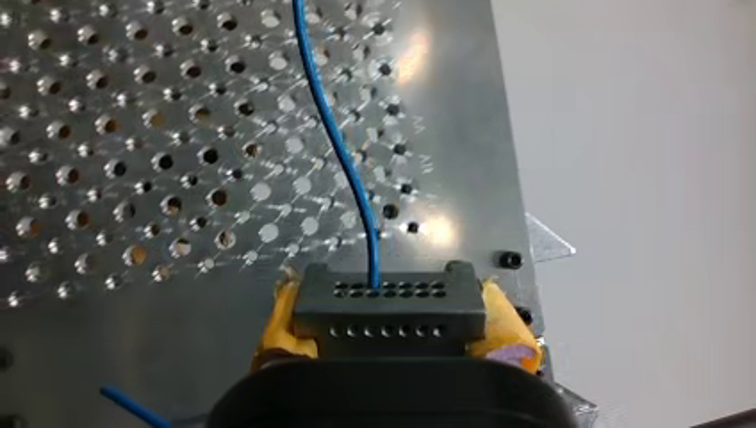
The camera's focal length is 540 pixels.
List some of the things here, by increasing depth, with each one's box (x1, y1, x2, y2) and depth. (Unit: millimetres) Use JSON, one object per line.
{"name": "black screw", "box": [0, 348, 14, 373], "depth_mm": 232}
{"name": "perforated metal plate", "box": [0, 0, 542, 426], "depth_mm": 247}
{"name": "black screw", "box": [497, 251, 524, 269], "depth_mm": 276}

